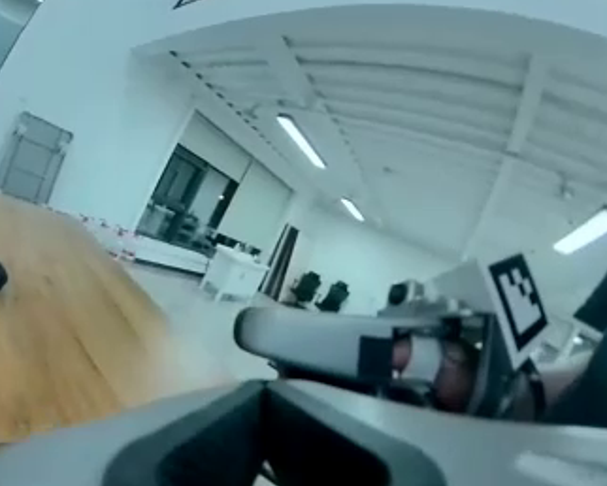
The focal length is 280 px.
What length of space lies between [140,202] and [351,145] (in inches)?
108.03

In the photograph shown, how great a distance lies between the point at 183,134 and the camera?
11.955 feet

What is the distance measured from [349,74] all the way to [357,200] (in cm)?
284.6

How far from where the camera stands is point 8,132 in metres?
1.788

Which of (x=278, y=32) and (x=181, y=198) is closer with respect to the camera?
(x=278, y=32)

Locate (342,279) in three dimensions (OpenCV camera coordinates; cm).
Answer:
(73.5, 69.2, 539.3)

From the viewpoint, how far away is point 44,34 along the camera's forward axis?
169.7 cm

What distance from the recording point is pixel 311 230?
5858mm

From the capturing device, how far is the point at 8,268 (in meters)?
0.362

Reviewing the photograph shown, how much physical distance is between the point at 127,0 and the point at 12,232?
10.934ft

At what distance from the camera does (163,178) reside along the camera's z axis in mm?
3714

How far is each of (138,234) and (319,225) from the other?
346.7 cm

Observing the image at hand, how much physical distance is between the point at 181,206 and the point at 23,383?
4314mm

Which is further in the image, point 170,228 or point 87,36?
point 170,228

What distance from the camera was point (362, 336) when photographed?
5.40 inches

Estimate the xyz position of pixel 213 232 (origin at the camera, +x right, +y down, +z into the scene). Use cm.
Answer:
(-154.7, -18.3, 476.1)

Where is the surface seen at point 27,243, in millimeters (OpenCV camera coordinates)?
(-650, 2, 486)

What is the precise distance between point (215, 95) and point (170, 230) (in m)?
2.182

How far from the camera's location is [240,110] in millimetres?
3703

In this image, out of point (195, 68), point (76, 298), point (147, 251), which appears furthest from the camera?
point (147, 251)

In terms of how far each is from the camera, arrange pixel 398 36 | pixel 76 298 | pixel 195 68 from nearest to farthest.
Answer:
1. pixel 76 298
2. pixel 398 36
3. pixel 195 68

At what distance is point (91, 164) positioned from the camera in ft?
8.526

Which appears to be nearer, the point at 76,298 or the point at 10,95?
the point at 76,298
